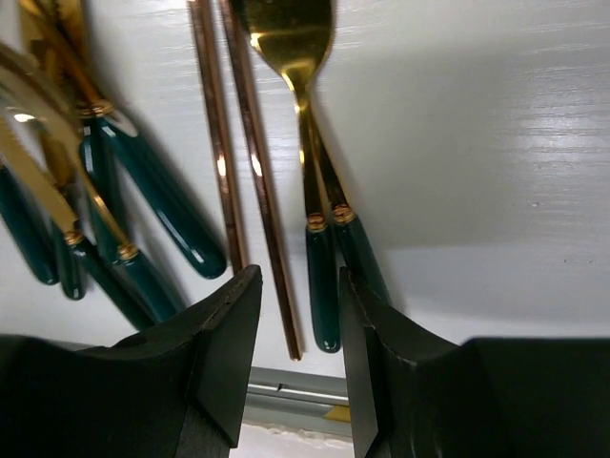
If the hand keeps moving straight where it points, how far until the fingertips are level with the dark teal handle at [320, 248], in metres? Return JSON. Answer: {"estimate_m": 0.007}
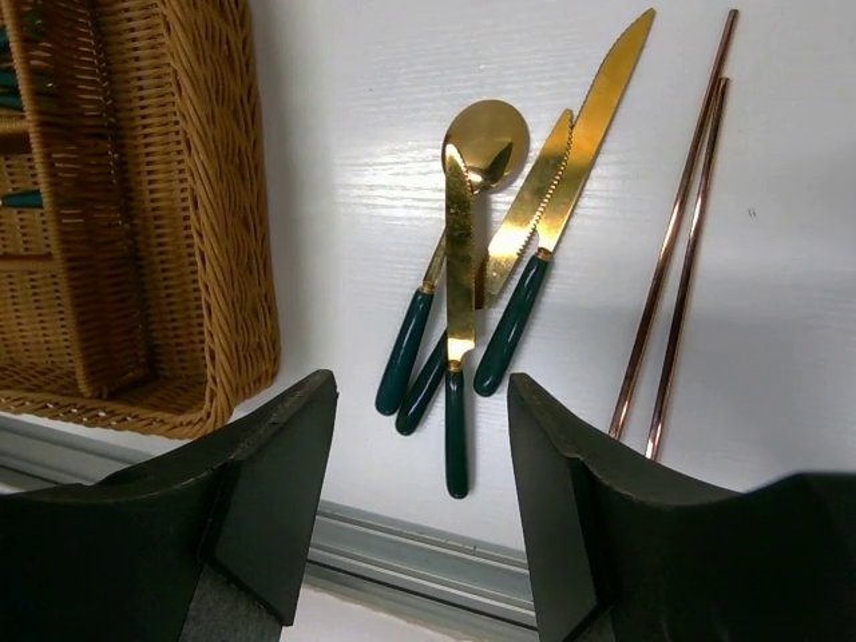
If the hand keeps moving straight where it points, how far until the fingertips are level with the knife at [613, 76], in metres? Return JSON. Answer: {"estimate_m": 0.152}
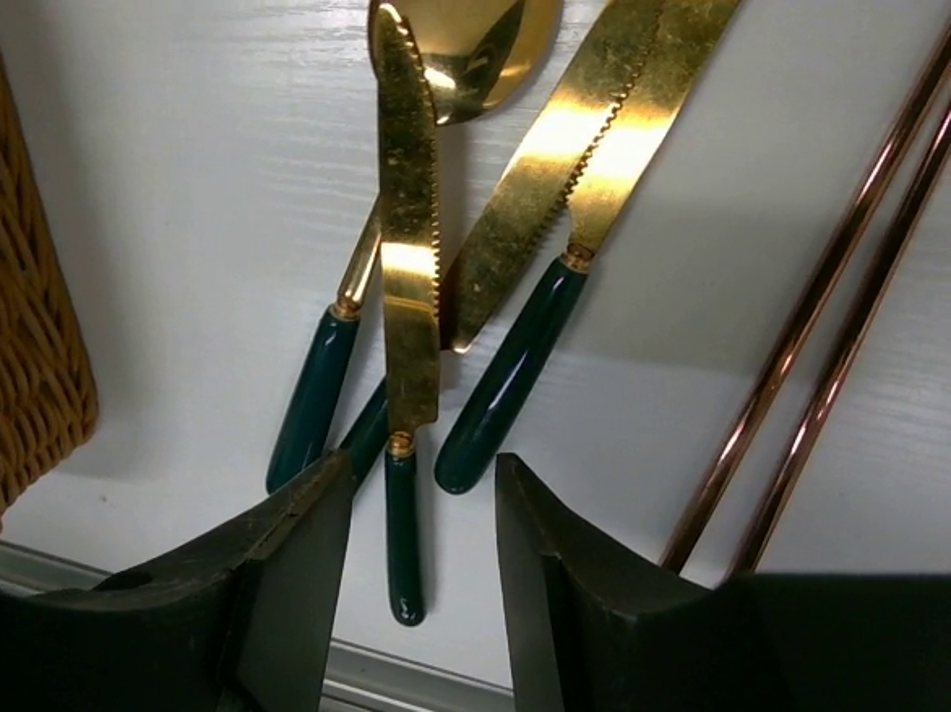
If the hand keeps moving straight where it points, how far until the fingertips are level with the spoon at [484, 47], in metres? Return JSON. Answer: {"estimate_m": 0.068}
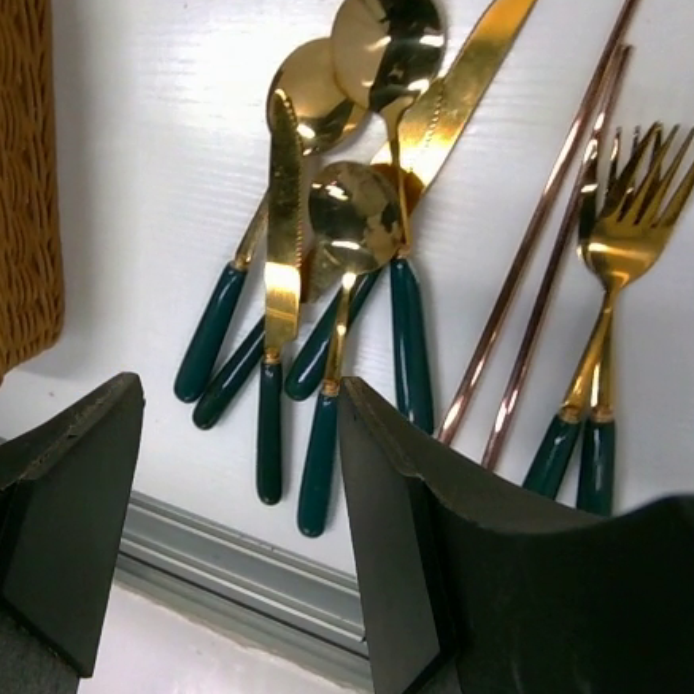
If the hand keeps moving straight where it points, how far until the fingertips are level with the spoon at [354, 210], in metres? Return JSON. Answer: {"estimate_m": 0.091}
